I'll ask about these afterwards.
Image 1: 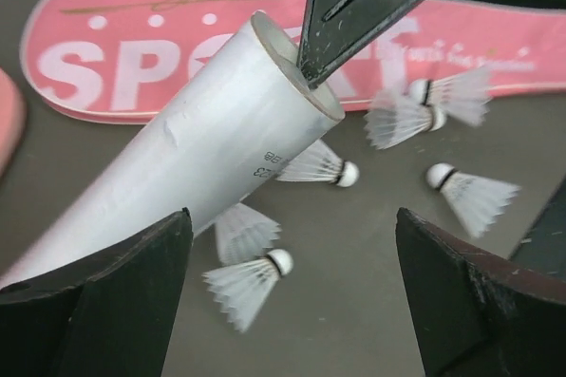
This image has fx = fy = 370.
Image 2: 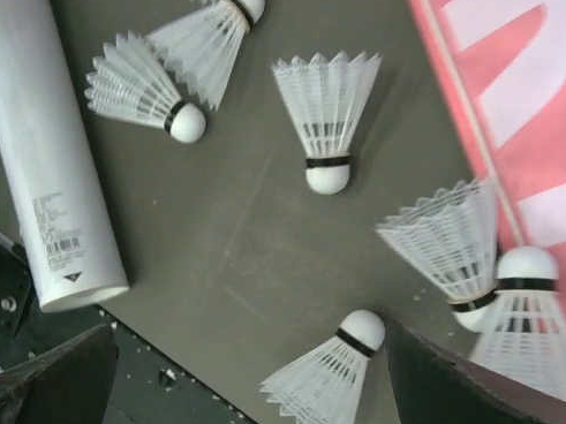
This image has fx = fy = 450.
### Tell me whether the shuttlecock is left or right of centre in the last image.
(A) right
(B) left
B

